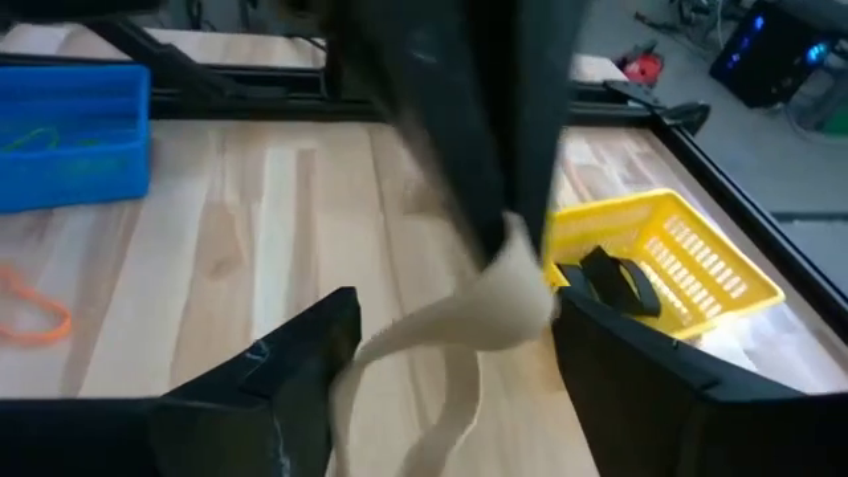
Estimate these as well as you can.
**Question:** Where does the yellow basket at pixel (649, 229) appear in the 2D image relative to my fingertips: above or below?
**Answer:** above

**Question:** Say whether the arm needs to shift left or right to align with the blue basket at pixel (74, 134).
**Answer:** left

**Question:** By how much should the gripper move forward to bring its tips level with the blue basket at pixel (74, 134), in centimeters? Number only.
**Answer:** 27.9

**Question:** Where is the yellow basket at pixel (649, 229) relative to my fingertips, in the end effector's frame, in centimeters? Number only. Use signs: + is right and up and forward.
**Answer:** 18.2, -6.8, 24.6

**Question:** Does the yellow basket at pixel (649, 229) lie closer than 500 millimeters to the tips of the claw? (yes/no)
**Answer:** yes

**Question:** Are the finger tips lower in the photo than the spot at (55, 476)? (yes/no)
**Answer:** no

